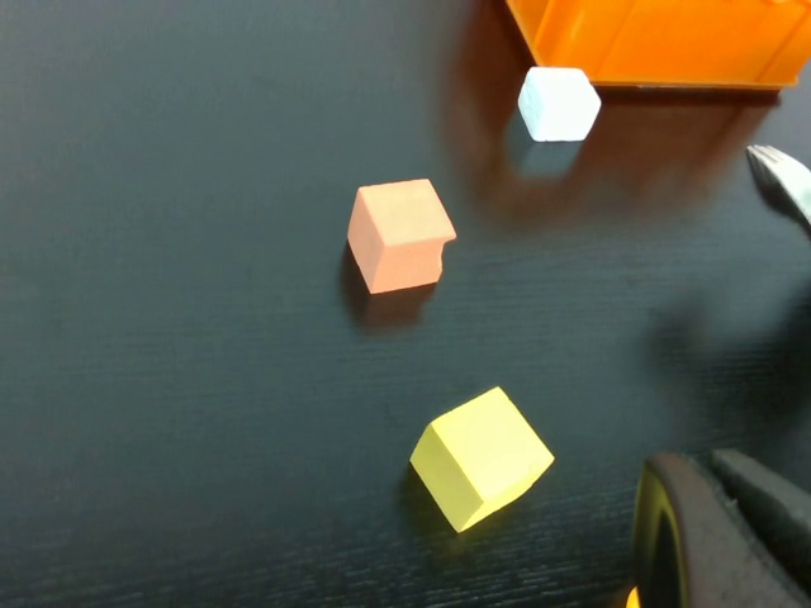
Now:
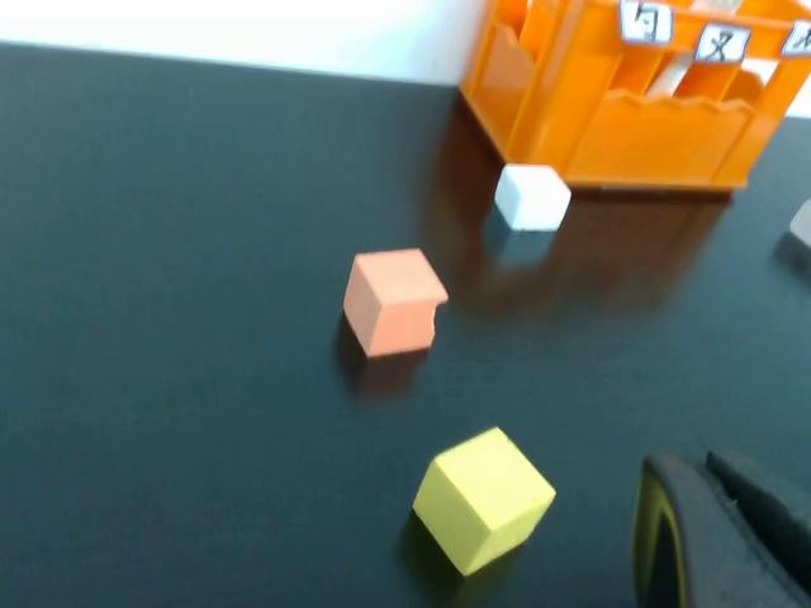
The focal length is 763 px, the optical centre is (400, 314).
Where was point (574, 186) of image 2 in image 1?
[607, 87]
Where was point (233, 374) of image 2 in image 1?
[231, 314]
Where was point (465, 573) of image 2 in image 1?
[459, 530]
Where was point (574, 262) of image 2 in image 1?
[598, 180]
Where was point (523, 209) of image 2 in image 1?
[546, 121]
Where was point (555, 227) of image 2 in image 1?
[582, 137]
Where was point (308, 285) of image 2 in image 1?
[311, 211]
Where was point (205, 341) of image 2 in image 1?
[203, 277]
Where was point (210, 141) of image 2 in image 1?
[209, 36]
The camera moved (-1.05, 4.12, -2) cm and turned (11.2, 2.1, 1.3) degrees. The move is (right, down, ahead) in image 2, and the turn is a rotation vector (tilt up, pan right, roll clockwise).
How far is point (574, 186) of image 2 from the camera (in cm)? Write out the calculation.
Same point in image 1: (607, 87)
Lens distortion: small
Without the rotation = (607, 87) rotated by (-11.2, -2.1, -1.3) degrees = (567, 240)
Shift in y = 240 - 186 = 54 px
Pixels from centre = 240 - 314 = -74 px
Depth = (focal length * move down - pixels from centre * move ahead) / shift = (763 * 4.12 - (-74) * (-2)) / 54 = (3143.56 - 148) / 54 = 2995.56 / 54 = 55.5 cm
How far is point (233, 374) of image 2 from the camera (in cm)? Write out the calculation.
Same point in image 1: (231, 314)
Lens distortion: small
Without the rotation = (231, 314) rotated by (-11.2, -2.1, -1.3) degrees = (199, 470)
Shift in y = 470 - 374 = 96 px
Pixels from centre = 470 - 314 = 156 px
Depth = (focal length * move down - pixels from centre * move ahead) / shift = (763 * 4.12 - 156 * (-2)) / 96 = (3143.56 - (-312)) / 96 = 3455.56 / 96 = 36.0 cm
